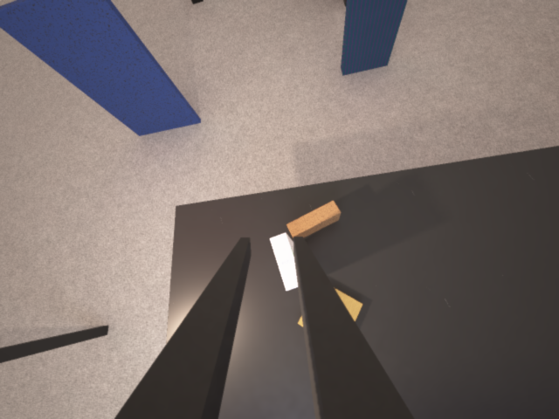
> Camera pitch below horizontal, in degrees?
69°
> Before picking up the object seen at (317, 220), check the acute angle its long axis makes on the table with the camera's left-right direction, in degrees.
25°
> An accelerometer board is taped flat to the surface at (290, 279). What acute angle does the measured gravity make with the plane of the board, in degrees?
90°
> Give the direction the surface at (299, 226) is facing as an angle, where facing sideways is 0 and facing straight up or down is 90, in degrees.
89°
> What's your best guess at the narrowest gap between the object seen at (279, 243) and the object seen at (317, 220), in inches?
0.5 in
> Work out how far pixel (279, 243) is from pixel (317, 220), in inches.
5.9 in
